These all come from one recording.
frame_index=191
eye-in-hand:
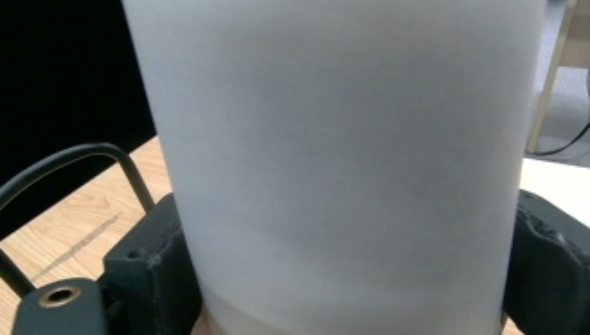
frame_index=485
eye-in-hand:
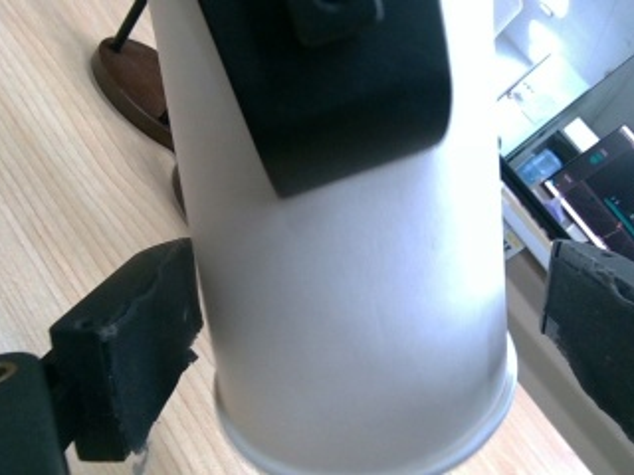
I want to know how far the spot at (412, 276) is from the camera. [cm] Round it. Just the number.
6
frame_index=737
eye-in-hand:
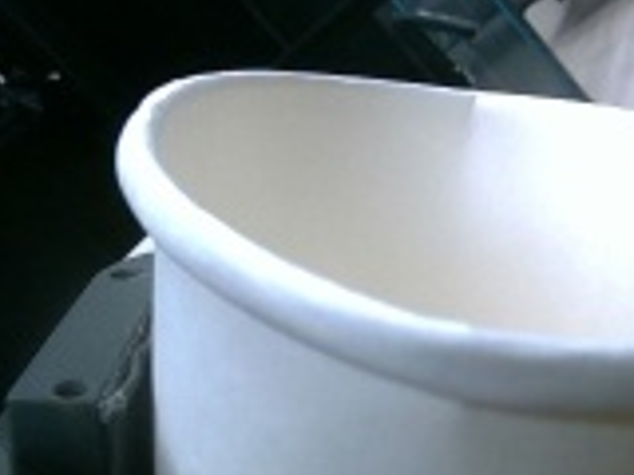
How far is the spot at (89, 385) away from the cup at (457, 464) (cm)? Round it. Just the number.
3
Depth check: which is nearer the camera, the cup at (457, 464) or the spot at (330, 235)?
cup at (457, 464)
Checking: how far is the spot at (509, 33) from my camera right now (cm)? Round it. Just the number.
196
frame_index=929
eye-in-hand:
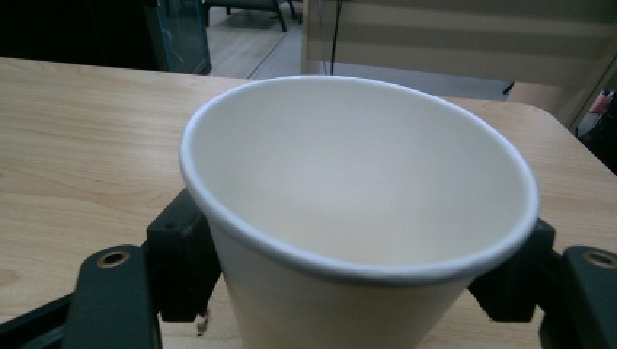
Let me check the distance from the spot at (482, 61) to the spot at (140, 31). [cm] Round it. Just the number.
137
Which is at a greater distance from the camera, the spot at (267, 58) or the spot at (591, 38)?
spot at (267, 58)
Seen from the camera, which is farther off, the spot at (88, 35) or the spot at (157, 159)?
spot at (88, 35)
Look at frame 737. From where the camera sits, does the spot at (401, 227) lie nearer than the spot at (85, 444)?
No.
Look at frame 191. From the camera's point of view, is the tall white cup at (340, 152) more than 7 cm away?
No.
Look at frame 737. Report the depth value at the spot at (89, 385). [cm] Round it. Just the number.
7
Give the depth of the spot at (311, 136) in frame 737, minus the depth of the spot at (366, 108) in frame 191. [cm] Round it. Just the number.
6
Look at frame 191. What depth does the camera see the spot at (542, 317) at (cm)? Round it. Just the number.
7
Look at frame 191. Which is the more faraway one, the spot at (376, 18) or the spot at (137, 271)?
spot at (137, 271)
